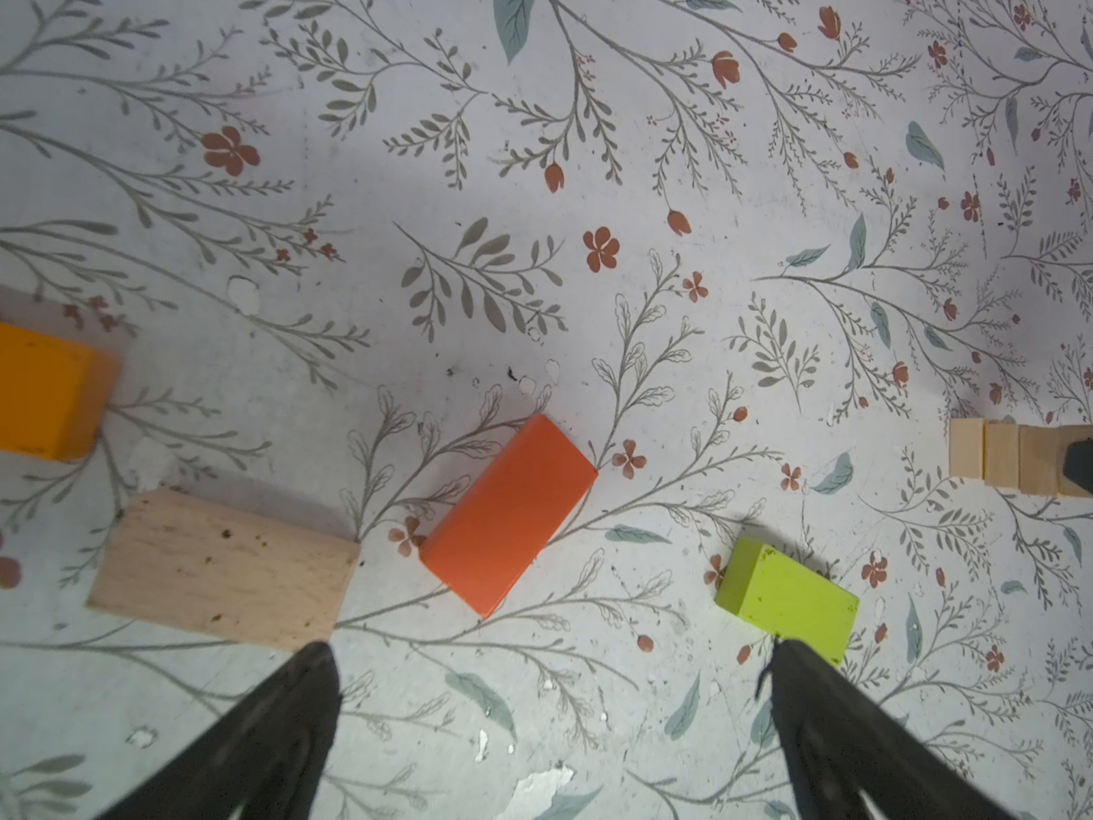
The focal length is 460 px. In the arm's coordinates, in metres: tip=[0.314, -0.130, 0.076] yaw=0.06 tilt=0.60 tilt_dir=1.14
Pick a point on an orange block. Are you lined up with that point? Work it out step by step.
Orange block: pixel (13, 387)
Where the gripper would land if lowered vertically: (499, 581)
Offset right in the image ≈ -0.123 m
Offset up in the image ≈ 0.056 m
Image right, in the arm's axes = (cos(yaw), sin(yaw)) = (cos(0.06), sin(0.06)) = (0.998, 0.060)
Image up, in the arm's axes = (-sin(yaw), cos(yaw)) = (-0.060, 0.998)
Move = offset right × image right + offset up × image up = -0.123 × (0.998, 0.060) + 0.056 × (-0.060, 0.998) = (-0.126, 0.049) m
Goal = tip + move = (0.314, -0.130) + (-0.126, 0.049) = (0.188, -0.081) m
Length of the move = √((-0.126)² + 0.049²) = 0.135 m
Lined up (within 0.02 m)? 0.135 ≥ 0.02, so no
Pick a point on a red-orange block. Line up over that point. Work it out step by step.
Red-orange block: pixel (510, 514)
Where the gripper would land if lowered vertically: (499, 581)
Offset right in the image ≈ 0.004 m
Offset up in the image ≈ 0.021 m
Image right, in the arm's axes = (cos(yaw), sin(yaw)) = (cos(0.06), sin(0.06)) = (0.998, 0.060)
Image up, in the arm's axes = (-sin(yaw), cos(yaw)) = (-0.060, 0.998)
Move = offset right × image right + offset up × image up = 0.004 × (0.998, 0.060) + 0.021 × (-0.060, 0.998) = (0.003, 0.021) m
Goal = tip + move = (0.314, -0.130) + (0.003, 0.021) = (0.317, -0.109) m
Length of the move = √(0.003² + 0.021²) = 0.021 m
Lined up to begin with (within 0.02 m)? 0.021 ≥ 0.02, so no
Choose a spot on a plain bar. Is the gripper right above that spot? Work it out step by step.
Plain bar: pixel (227, 568)
Where the gripper would land if lowered vertically: (499, 581)
Offset right in the image ≈ -0.076 m
Offset up in the image ≈ 0.011 m
Image right, in the arm's axes = (cos(yaw), sin(yaw)) = (cos(0.06), sin(0.06)) = (0.998, 0.060)
Image up, in the arm's axes = (-sin(yaw), cos(yaw)) = (-0.060, 0.998)
Move = offset right × image right + offset up × image up = -0.076 × (0.998, 0.060) + 0.011 × (-0.060, 0.998) = (-0.077, 0.006) m
Goal = tip + move = (0.314, -0.130) + (-0.077, 0.006) = (0.237, -0.124) m
Length of the move = √((-0.077)² + 0.006²) = 0.077 m
Lined up (within 0.02 m)? 0.077 ≥ 0.02, so no
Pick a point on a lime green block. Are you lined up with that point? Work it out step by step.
Lime green block: pixel (787, 600)
Where the gripper would land if lowered vertically: (499, 581)
Offset right in the image ≈ 0.121 m
Offset up in the image ≈ -0.018 m
Image right, in the arm's axes = (cos(yaw), sin(yaw)) = (cos(0.06), sin(0.06)) = (0.998, 0.060)
Image up, in the arm's axes = (-sin(yaw), cos(yaw)) = (-0.060, 0.998)
Move = offset right × image right + offset up × image up = 0.121 × (0.998, 0.060) + (-0.018) × (-0.060, 0.998) = (0.122, -0.011) m
Goal = tip + move = (0.314, -0.130) + (0.122, -0.011) = (0.436, -0.141) m
Length of the move = √(0.122² + (-0.011)²) = 0.122 m
Lined up (within 0.02 m)? 0.122 ≥ 0.02, so no
